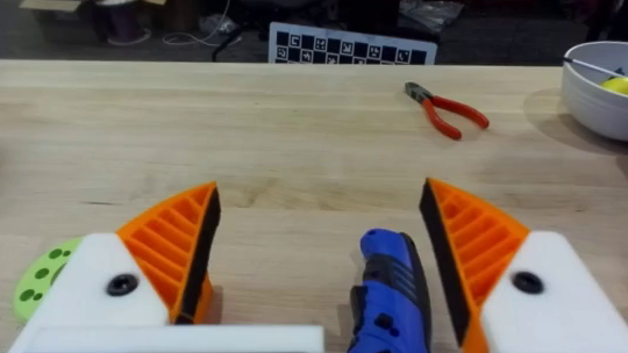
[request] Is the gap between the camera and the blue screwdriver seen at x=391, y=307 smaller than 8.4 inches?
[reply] no
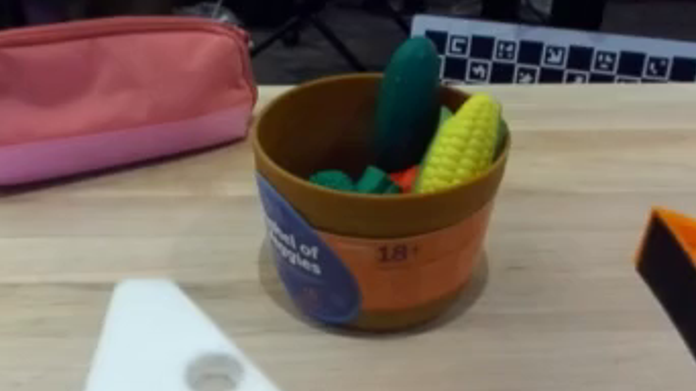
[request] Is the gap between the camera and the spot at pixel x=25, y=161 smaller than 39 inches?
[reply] yes
